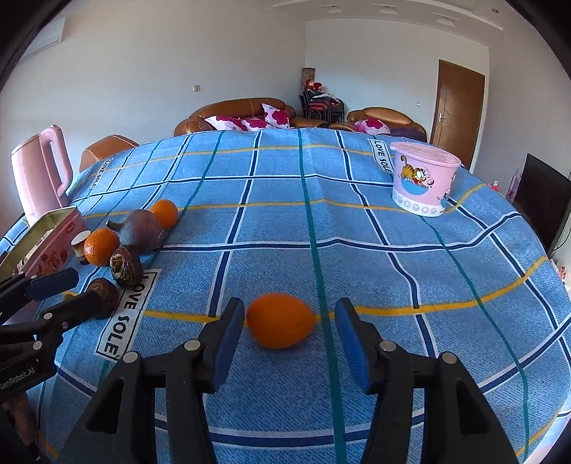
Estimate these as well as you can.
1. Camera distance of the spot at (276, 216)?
237 millimeters
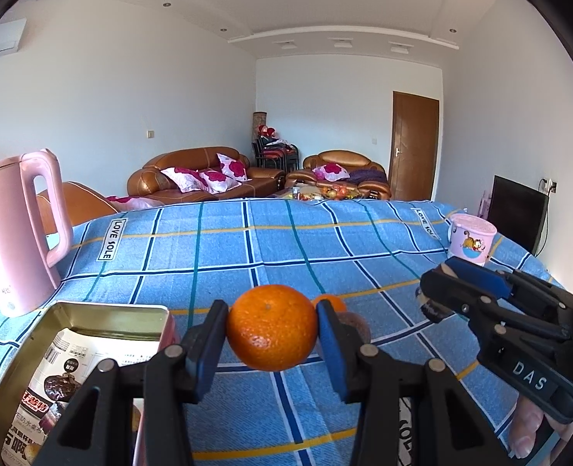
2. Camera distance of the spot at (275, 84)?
3904 millimeters
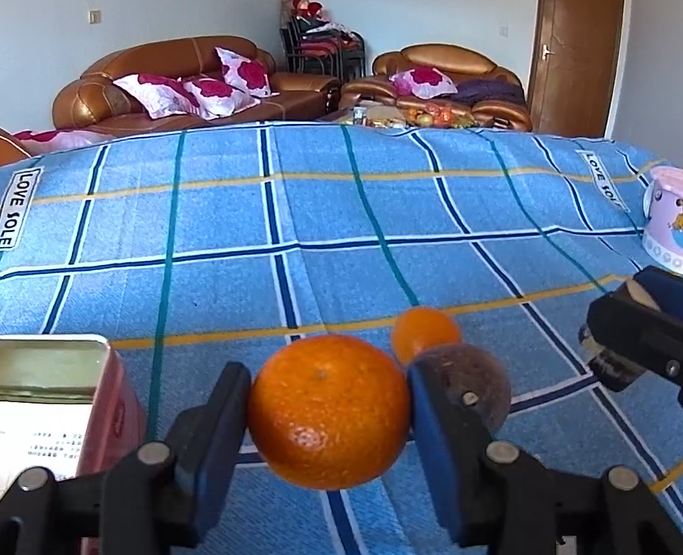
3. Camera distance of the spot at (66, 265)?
261 millimeters
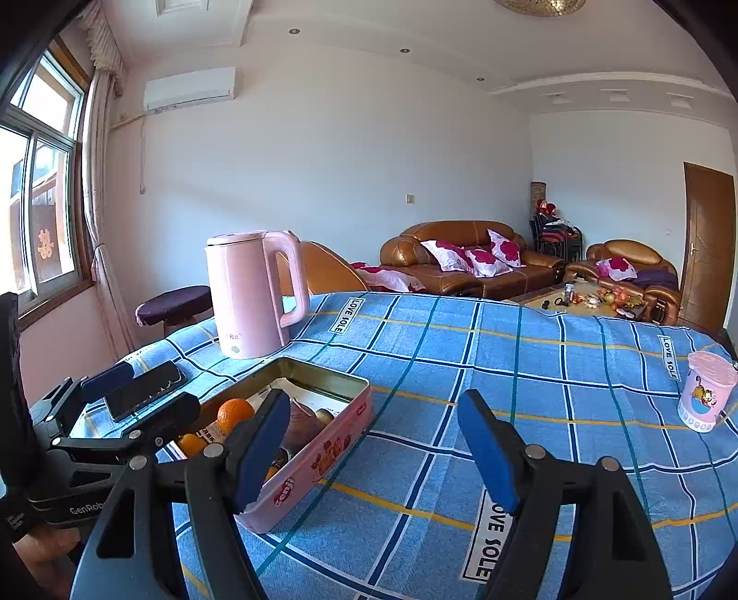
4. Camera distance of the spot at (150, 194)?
1572 millimeters
